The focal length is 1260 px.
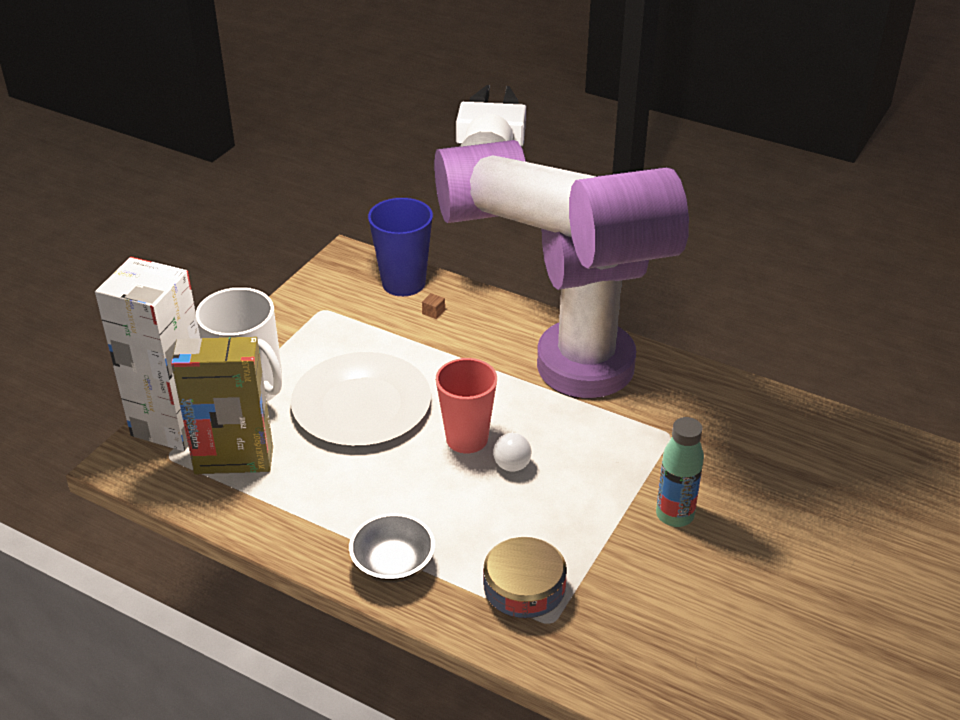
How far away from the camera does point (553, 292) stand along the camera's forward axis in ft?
9.538

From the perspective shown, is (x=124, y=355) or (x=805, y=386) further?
(x=805, y=386)

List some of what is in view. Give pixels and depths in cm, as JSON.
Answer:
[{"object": "block", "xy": [433, 306], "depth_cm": 162.7}, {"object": "bowl", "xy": [392, 547], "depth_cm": 133.5}]

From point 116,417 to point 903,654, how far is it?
5.867ft

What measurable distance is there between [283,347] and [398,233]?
0.205m

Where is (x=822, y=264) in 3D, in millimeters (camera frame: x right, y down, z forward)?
(814, -227, 2991)

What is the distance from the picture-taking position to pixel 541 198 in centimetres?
139.1

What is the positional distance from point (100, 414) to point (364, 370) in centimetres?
122.6

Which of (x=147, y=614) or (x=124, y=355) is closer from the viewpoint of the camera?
(x=147, y=614)

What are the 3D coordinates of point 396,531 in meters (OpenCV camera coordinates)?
(-0.089, 0.183, 1.343)

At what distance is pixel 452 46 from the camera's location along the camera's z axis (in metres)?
3.860

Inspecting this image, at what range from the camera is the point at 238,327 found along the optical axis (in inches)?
60.56

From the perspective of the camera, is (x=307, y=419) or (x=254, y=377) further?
(x=307, y=419)

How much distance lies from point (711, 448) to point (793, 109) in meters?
2.104

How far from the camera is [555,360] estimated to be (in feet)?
4.993

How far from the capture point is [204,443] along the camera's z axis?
1393 mm

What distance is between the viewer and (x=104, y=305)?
134.3cm

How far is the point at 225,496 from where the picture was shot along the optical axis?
4.587 ft
